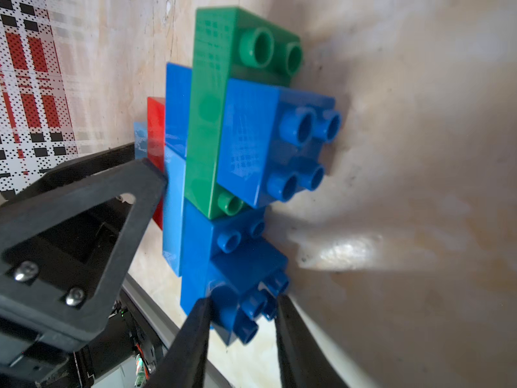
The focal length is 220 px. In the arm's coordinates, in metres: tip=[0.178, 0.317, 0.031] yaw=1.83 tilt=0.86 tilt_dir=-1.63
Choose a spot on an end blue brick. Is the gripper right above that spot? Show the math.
End blue brick: pixel (244, 268)
Spot straight below the gripper: (241, 314)
Offset right in the image: about 0.002 m
Offset up in the image: about 0.021 m
Image right, in the arm's axes = (cos(yaw), sin(yaw)) = (cos(1.83), sin(1.83)) = (-0.256, 0.967)
Image up, in the arm's axes = (-sin(yaw), cos(yaw)) = (-0.967, -0.256)
Move = offset right * image right + offset up * image up = 0.002 * (-0.256, 0.967) + 0.021 * (-0.967, -0.256) = (-0.021, -0.003) m
Goal = tip + move = (0.178, 0.317) + (-0.021, -0.003) = (0.157, 0.314) m
Length of the move = sqrt((-0.021)^2 + (-0.003)^2) = 0.021 m
Lined up (within 0.02 m)? 0.021 >= 0.02, so no
